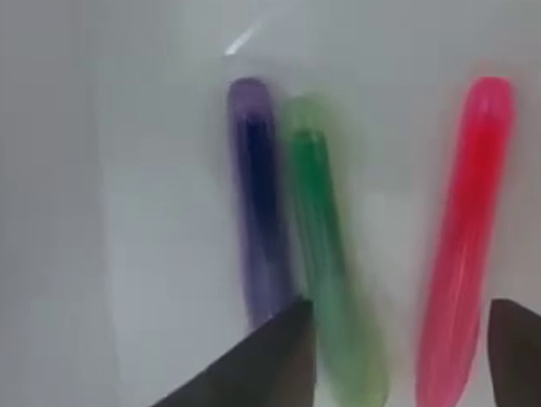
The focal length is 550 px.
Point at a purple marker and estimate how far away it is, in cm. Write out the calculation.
Pixel: (259, 201)
Edges: (239, 204), (281, 198)
Size in the image = √((281 - 239)² + (204 - 198)²) = 42 px
Real size ≈ 1.0 cm
Distance from the camera = focal length · real size / size in the image = 550 · 1.0 / 42 = 13.1 cm
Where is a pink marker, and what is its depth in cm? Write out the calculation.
Pixel: (463, 244)
Edges: (436, 244), (487, 252)
Size in the image = √((487 - 436)² + (252 - 244)²) = 52 px
Real size ≈ 1.2 cm
Distance from the camera = focal length · real size / size in the image = 550 · 1.2 / 52 = 12.7 cm
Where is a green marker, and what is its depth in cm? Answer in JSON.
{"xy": [329, 261], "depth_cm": 13.5}
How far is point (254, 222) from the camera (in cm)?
13.1
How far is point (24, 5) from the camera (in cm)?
11.5
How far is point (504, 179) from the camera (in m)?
0.13
